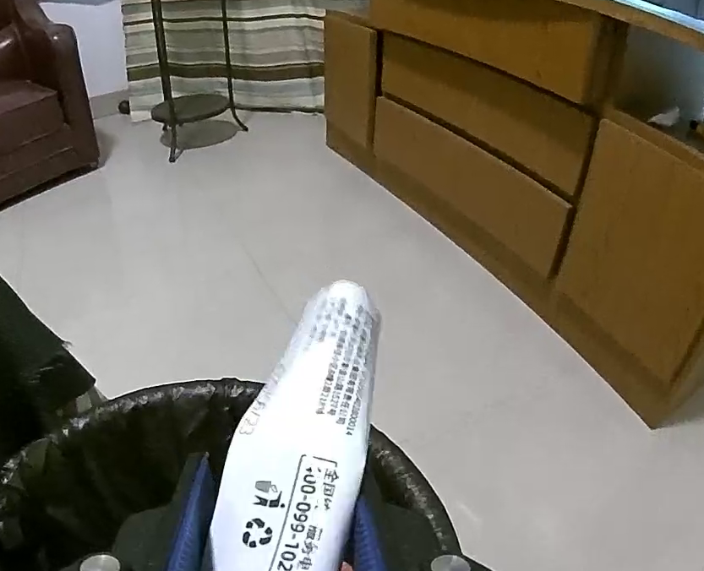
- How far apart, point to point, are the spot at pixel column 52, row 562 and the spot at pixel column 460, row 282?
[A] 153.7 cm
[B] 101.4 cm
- [B]
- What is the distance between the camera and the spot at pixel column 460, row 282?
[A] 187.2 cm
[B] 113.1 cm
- [B]
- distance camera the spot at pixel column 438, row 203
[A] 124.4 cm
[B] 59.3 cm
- [A]
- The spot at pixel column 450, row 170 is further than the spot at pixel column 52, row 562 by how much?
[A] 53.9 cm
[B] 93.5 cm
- [B]
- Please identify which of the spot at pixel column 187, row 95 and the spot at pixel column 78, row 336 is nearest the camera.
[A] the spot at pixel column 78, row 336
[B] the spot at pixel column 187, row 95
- [A]
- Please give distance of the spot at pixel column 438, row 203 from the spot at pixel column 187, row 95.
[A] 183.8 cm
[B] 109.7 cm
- [B]
